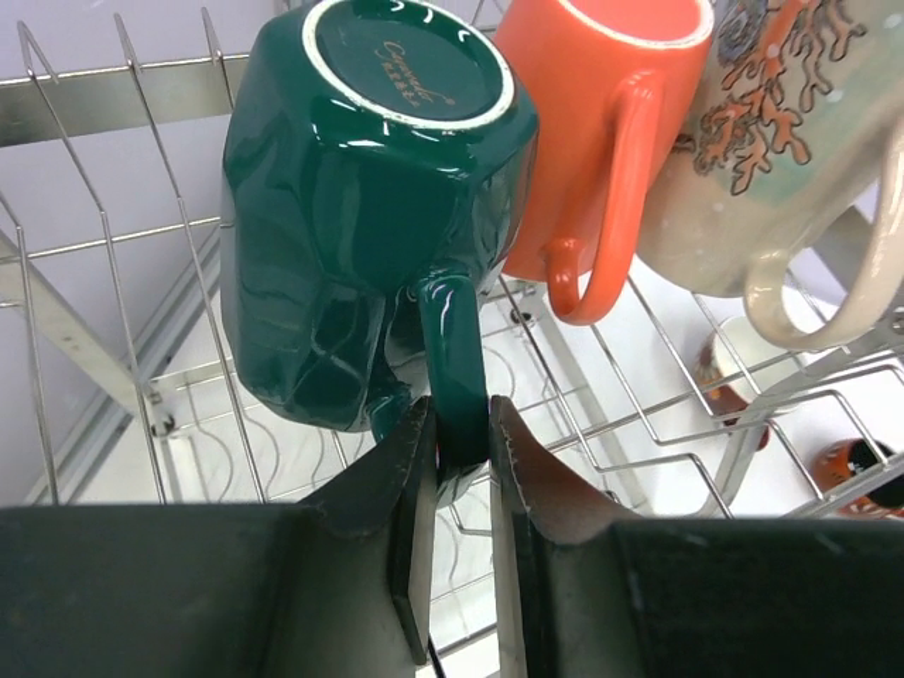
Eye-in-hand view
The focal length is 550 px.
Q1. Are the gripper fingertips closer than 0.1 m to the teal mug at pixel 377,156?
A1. yes

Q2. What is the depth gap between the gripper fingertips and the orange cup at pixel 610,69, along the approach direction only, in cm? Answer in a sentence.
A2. The gripper's remaining advance to be level with the orange cup at pixel 610,69 is 8.1 cm.

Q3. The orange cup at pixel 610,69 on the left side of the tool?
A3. no

